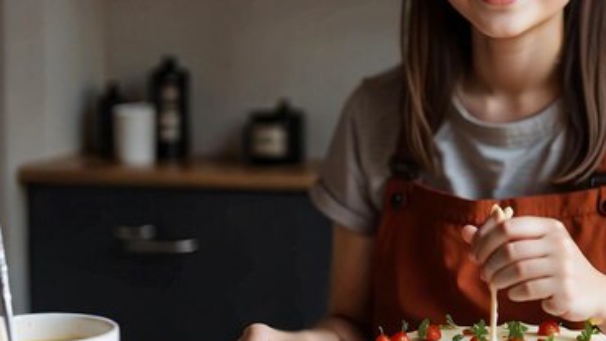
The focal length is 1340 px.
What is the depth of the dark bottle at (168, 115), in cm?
315.2
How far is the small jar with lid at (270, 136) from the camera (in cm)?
304.7
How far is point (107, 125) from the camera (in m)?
3.215
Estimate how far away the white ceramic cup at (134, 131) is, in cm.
310.4
